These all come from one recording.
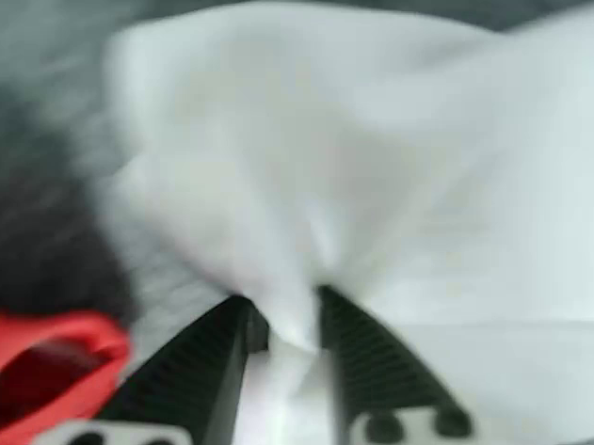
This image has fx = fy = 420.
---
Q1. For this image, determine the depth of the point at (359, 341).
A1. In this image, the depth of the point at (359, 341) is roughly 10.2 cm.

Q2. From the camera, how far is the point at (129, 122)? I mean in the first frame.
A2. The distance from the camera to the point at (129, 122) is 8.6 cm.

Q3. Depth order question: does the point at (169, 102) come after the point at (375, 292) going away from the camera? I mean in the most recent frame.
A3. no

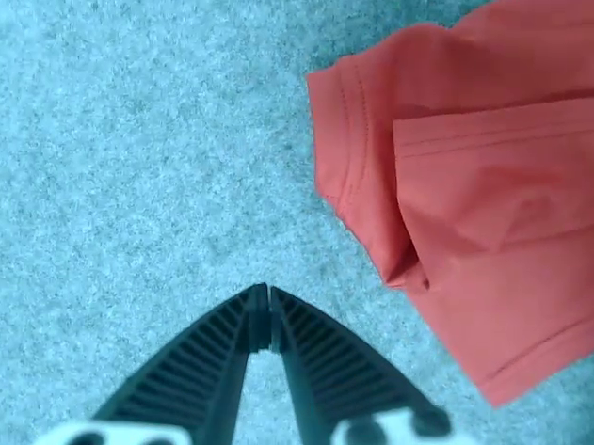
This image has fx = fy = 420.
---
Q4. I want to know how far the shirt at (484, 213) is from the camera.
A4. The camera is separated from the shirt at (484, 213) by 21.4 cm.

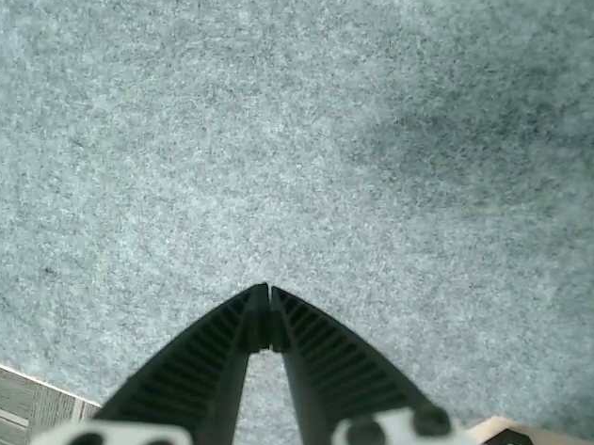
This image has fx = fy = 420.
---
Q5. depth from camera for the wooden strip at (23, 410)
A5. The image puts the wooden strip at (23, 410) at a depth of 110.7 cm.

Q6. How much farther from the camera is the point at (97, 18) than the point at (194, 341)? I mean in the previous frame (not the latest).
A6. The depth of the point at (97, 18) minus the depth of the point at (194, 341) comes out to 15.6 cm.

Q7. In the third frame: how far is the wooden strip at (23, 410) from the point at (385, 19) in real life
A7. Going straight from the point at (385, 19) to the wooden strip at (23, 410) covers 132.1 cm.

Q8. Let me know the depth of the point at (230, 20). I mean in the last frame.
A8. From the lens, the point at (230, 20) is about 21.2 cm away.

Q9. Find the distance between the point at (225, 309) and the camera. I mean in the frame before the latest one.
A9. The point at (225, 309) sits 11.7 cm from the camera.

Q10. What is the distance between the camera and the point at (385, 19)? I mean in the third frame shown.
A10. The distance from the camera to the point at (385, 19) is 20.2 cm.

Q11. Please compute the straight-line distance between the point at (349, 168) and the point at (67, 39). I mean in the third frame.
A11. From the point at (349, 168) to the point at (67, 39) it is 16.4 cm.

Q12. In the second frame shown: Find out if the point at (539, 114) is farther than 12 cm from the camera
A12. yes

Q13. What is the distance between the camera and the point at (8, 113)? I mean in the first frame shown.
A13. The distance from the camera to the point at (8, 113) is 8.1 cm.

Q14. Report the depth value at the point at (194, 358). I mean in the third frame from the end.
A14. Along the camera's viewing axis, the point at (194, 358) is 9.7 cm out.

